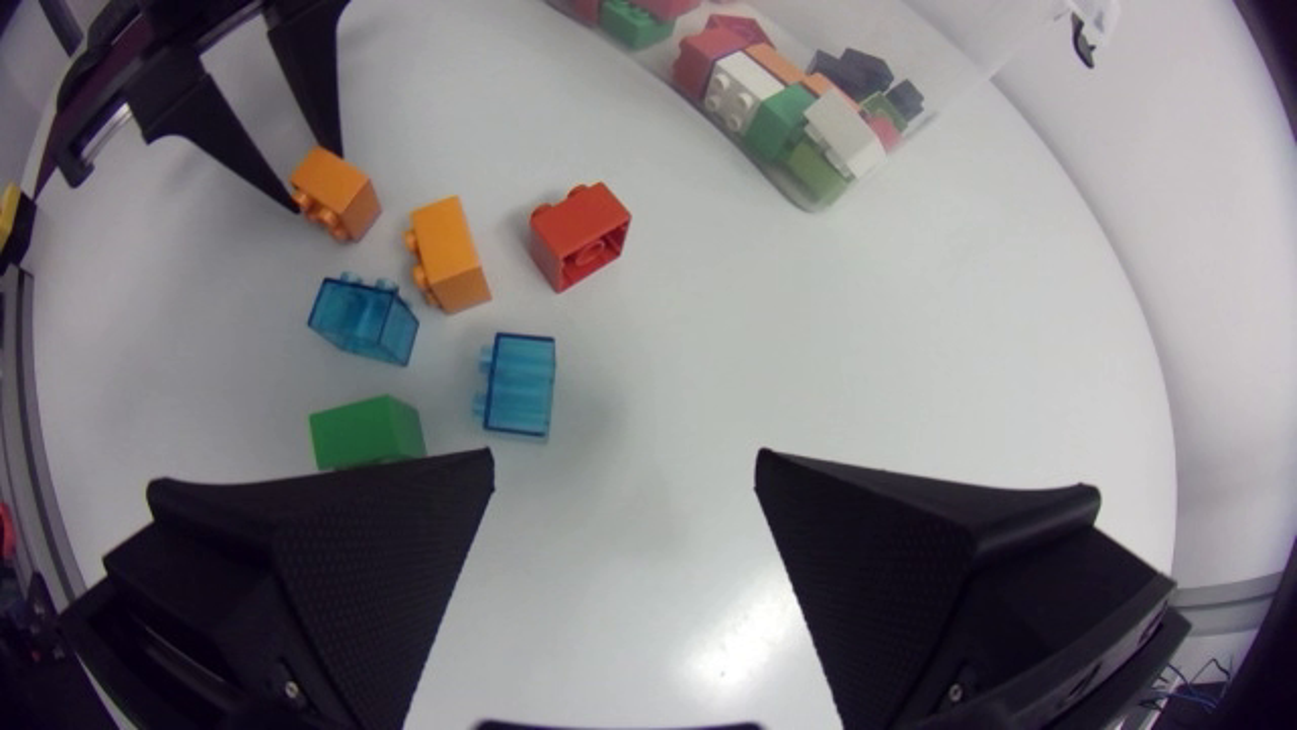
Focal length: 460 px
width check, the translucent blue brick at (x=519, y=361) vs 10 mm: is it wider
Yep
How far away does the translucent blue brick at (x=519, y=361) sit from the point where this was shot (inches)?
5.5
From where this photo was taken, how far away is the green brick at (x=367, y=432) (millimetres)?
125
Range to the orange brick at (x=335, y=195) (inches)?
5.7
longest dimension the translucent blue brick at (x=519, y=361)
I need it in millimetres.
31
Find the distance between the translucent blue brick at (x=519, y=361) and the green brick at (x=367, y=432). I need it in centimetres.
5.4
